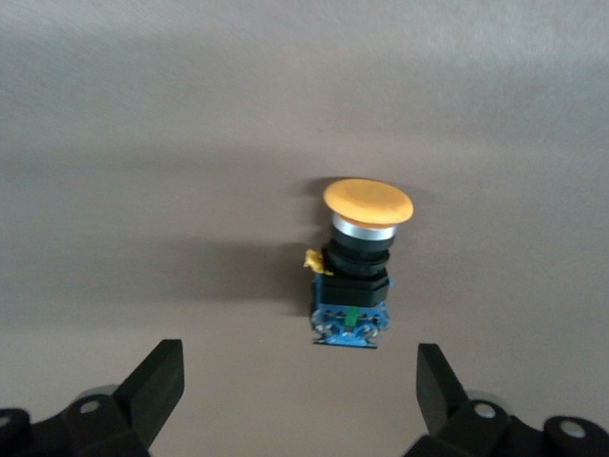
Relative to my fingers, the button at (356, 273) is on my right.
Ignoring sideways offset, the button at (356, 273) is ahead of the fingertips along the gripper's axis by 18 millimeters.
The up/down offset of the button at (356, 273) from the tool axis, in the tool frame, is 35 millimeters up.
